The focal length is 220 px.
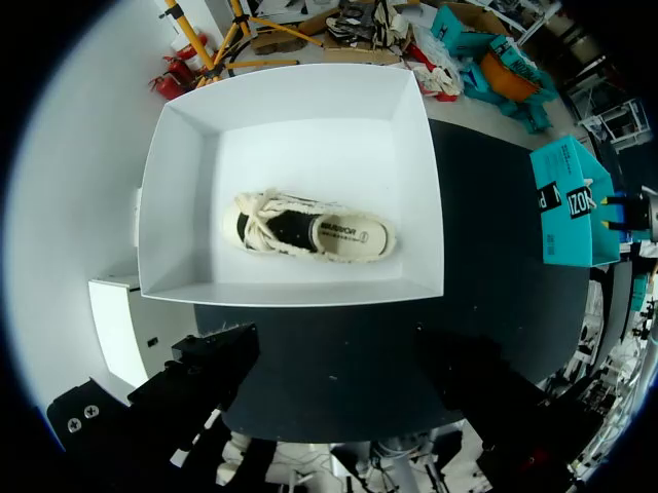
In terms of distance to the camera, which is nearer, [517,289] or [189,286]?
[189,286]

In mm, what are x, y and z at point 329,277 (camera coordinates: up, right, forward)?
(-41, -9, 343)

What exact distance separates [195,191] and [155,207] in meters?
0.12

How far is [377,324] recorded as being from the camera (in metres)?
0.34

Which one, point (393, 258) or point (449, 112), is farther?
point (449, 112)

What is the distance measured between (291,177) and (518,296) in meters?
0.53

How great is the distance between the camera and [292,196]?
322 mm

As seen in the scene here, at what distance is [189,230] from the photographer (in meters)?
0.33

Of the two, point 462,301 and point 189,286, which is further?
point 462,301

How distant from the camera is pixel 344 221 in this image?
12.43 inches

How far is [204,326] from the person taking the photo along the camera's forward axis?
13.41 inches

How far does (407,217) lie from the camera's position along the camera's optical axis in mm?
307

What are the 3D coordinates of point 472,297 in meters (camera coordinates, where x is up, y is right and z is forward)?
(-0.086, 0.260, 0.346)

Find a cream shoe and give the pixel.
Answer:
(309, 231)

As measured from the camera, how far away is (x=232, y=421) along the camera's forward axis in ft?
1.13

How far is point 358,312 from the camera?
0.34m

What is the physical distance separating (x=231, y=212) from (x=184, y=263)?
0.14 metres

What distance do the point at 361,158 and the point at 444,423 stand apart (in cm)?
61.1
